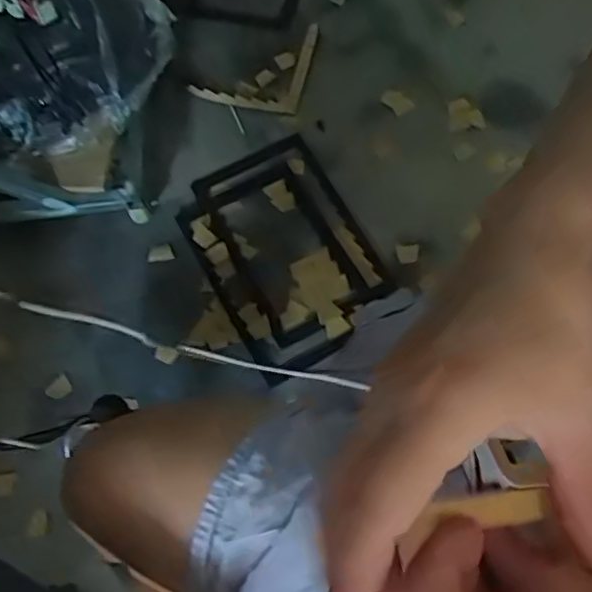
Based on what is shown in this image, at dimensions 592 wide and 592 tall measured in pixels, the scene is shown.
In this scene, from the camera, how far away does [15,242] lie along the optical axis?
1.066m

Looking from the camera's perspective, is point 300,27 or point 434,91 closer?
point 434,91

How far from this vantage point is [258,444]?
33.9 cm

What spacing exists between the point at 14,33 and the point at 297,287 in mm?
514

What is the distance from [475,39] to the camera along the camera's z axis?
1228 mm

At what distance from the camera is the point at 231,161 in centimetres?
114.8

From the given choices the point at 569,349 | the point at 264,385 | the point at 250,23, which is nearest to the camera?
the point at 569,349

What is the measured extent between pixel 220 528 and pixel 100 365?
0.730m

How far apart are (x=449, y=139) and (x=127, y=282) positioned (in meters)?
0.605

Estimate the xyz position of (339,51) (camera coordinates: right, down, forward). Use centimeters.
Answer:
(8.6, -46.5, 125.7)

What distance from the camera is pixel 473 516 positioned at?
218 mm

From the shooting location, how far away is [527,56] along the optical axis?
122.7 centimetres

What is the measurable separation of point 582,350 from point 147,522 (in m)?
0.236

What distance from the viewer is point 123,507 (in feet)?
1.111

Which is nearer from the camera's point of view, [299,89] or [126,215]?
[126,215]

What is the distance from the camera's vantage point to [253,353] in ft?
3.271

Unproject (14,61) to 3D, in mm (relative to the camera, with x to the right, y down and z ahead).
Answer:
(-380, -318, 944)

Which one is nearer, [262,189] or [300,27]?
[262,189]

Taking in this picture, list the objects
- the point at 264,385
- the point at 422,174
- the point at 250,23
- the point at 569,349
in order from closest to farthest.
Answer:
1. the point at 569,349
2. the point at 264,385
3. the point at 422,174
4. the point at 250,23

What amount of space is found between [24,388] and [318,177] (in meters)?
0.564

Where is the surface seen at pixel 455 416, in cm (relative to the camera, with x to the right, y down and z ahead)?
(4.9, 3.7, 19.2)

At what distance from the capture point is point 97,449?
1.162ft

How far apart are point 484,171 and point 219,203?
45.7 centimetres
